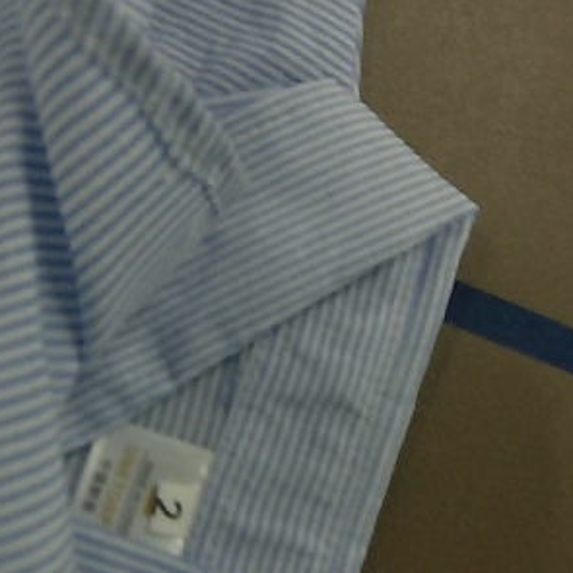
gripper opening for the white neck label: 2.4cm
